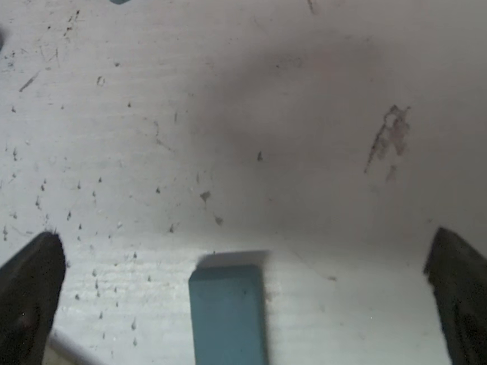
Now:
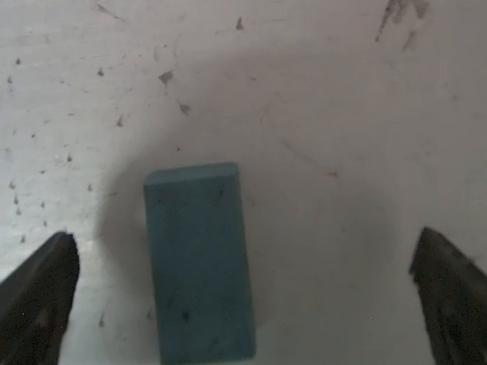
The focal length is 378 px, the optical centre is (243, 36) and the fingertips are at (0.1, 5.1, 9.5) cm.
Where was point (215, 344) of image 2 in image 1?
out of view
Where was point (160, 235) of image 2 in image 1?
[200, 320]
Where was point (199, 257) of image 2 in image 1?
[229, 341]
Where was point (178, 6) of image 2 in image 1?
[214, 142]
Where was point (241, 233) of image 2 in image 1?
[260, 324]
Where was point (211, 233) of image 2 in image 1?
[238, 323]
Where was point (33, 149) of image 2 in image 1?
[109, 246]
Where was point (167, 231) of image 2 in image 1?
[205, 317]
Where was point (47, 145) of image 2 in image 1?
[119, 244]
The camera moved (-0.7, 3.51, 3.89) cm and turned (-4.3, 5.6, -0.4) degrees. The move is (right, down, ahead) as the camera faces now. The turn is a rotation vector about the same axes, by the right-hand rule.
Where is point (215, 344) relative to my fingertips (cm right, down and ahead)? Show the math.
Match in image 1: out of view, so can't triangulate
Estimated depth ≈ 9.5 cm
Right of the camera ≈ -0.7 cm
Down from the camera ≈ 7.3 cm
Offset = (right, down, depth) - fingertips = (-0.7, 7.3, 9.5) - (0.1, 5.1, 9.5) = (-0.8, 2.2, 0.0) cm
Would closing now pinch that exact spot? no
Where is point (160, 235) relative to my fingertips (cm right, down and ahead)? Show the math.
Match in image 1: (200, 320)
Lens distortion: small, but non-square pixels can throw off triangulation
Estimated depth ≈ 9.6 cm
Right of the camera ≈ -2.1 cm
Down from the camera ≈ 4.8 cm
Offset = (right, down, depth) - fingertips = (-2.1, 4.8, 9.6) - (0.1, 5.1, 9.5) = (-2.2, -0.3, 0.1) cm
Would closing now pinch that exact spot? maybe
